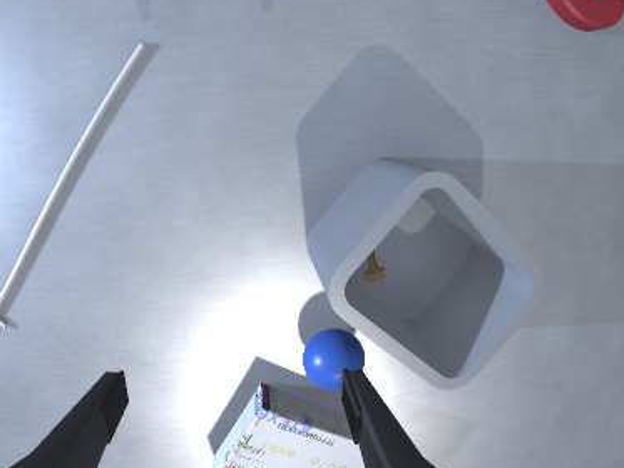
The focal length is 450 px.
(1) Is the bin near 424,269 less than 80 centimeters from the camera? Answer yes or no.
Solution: yes
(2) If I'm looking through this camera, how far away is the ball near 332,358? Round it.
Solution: approximately 28 centimeters
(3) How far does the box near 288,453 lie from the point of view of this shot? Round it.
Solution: approximately 30 centimeters
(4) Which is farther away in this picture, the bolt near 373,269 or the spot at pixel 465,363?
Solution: the bolt near 373,269
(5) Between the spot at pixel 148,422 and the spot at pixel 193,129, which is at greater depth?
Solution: the spot at pixel 148,422
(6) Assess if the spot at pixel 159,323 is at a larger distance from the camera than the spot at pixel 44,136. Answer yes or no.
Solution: yes
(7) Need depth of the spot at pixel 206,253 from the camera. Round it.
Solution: approximately 30 centimeters
